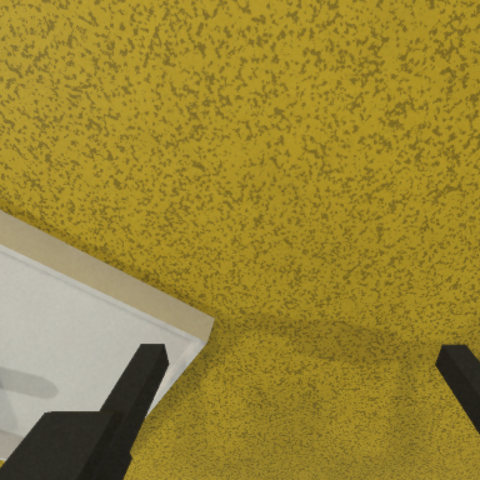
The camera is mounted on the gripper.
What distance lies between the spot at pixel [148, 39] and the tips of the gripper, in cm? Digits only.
12.4

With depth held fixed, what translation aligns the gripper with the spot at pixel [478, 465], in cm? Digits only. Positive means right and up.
(14.4, -15.6)

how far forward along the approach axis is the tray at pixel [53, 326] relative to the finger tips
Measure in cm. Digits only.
2.9

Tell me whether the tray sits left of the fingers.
Yes.

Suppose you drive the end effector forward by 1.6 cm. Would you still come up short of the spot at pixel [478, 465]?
Yes.

